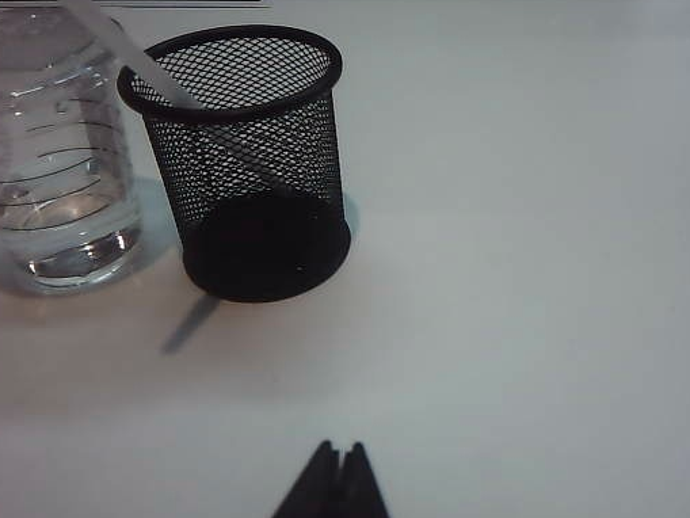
The cup at pixel 48,179 sits 0.220 meters from the gripper's fingertips.
